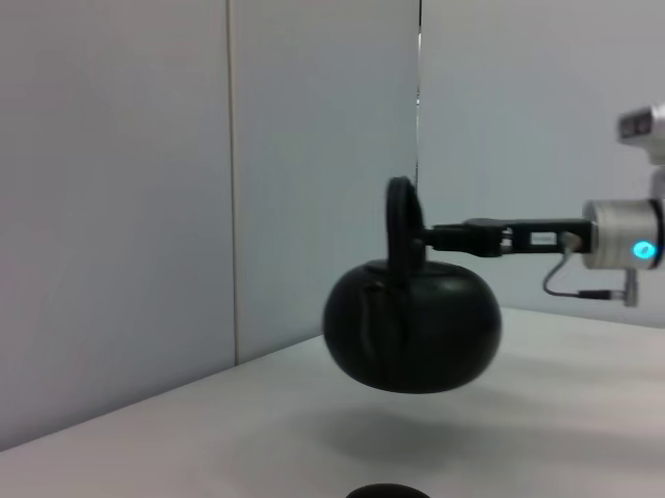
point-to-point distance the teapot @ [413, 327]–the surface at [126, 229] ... 285 mm.
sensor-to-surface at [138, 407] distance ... 557 mm.
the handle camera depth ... 396 mm.
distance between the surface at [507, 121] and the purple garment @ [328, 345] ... Not in view.
